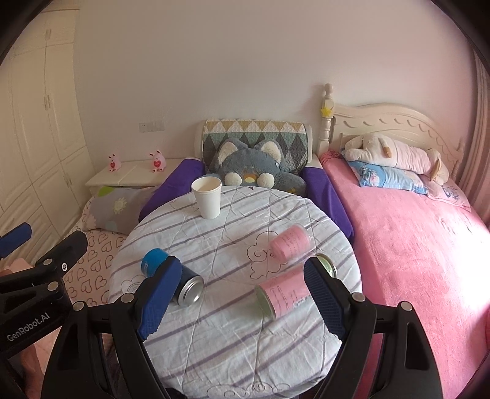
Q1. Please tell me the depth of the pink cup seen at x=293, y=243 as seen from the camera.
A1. 0.350 m

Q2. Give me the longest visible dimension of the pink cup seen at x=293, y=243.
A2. 0.081 m

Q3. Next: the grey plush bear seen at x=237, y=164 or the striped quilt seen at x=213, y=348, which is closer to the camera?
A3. the striped quilt

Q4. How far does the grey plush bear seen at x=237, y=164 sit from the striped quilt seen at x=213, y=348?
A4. 0.927 m

